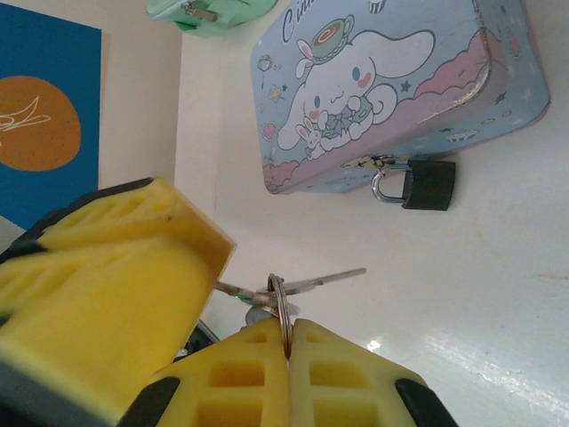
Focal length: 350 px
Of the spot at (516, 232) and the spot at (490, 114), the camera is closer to the spot at (490, 114).
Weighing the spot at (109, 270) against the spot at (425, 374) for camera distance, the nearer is the spot at (109, 270).
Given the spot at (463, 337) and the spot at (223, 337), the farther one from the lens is the spot at (223, 337).
